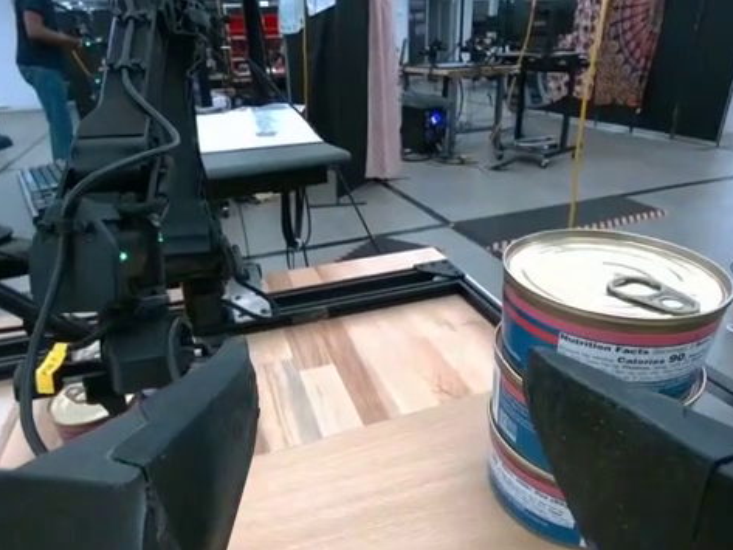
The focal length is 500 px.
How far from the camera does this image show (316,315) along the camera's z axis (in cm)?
71.1

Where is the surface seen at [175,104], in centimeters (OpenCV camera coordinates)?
(-21.2, -18.9, 54.9)

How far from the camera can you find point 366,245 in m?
3.095

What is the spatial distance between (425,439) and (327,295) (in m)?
0.477

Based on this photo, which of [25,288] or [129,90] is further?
[25,288]

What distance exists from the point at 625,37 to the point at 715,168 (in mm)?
1795

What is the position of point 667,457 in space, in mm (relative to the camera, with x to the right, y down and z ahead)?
(41, 25, 68)

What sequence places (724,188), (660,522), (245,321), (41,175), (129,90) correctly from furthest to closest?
(724,188) → (41,175) → (245,321) → (129,90) → (660,522)

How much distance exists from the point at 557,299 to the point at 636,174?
475.5 centimetres

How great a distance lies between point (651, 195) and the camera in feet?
12.461

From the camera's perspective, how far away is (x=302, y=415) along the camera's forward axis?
0.537 meters

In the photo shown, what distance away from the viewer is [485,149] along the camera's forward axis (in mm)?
5094

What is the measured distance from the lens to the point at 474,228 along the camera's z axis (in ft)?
10.922

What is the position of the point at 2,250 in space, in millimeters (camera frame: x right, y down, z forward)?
(-579, -39, 772)

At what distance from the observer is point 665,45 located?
5.074 metres

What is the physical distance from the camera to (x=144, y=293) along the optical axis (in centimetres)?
38.1

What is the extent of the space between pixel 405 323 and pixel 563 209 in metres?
3.226

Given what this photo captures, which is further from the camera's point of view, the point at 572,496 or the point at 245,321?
the point at 245,321

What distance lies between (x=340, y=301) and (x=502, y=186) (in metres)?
3.662

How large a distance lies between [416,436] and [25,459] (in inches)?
16.54

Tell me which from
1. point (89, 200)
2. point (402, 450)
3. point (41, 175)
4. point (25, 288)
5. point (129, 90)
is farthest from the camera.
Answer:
point (41, 175)

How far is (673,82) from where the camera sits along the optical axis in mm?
5103

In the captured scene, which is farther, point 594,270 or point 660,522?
point 594,270
